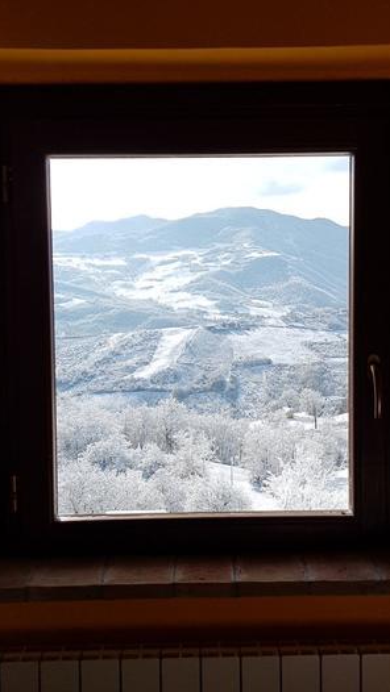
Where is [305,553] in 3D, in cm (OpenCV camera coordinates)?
(26, 48, 178)

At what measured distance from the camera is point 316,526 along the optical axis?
1.79m

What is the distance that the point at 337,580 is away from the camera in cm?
163

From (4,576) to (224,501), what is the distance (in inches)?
20.4

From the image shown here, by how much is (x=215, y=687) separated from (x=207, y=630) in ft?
0.42

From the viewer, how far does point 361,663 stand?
1561mm

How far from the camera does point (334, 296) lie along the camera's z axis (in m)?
1.78

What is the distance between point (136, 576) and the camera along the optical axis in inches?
65.6

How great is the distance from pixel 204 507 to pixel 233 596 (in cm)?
23

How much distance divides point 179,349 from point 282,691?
761mm

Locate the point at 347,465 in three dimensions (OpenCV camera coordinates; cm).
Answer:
(36, 28, 180)

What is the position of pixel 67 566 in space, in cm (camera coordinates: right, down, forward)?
(-29, 50, 173)

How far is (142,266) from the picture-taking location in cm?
180

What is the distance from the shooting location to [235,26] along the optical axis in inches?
62.1

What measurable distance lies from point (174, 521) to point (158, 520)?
0.12ft

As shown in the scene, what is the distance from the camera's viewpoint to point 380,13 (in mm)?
1575

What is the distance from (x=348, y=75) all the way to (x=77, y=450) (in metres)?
1.05

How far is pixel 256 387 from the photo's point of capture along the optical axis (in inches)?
69.8
